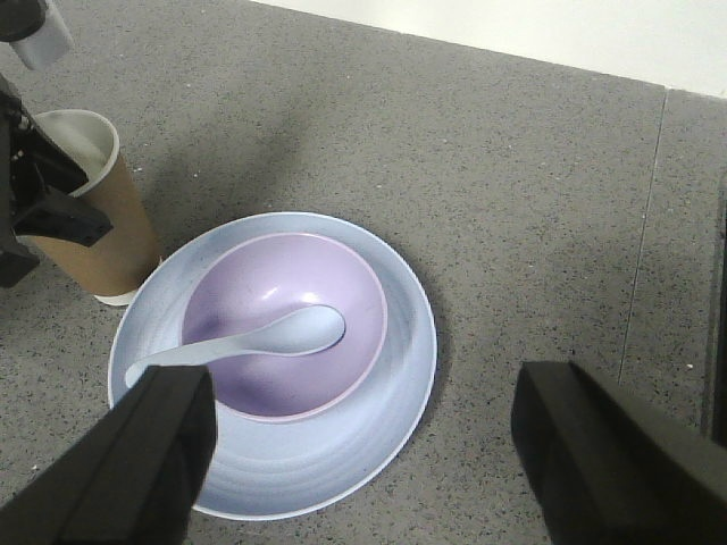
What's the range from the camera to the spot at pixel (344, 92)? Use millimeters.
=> ~570 millimeters
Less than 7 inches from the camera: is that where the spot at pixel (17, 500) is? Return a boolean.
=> true
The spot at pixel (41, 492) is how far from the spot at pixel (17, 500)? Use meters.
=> ~0.003 meters
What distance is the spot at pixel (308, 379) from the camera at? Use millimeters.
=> ~395 millimeters
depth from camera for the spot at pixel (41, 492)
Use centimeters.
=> ~7.5 centimeters
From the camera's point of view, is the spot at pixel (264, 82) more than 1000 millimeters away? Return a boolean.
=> false
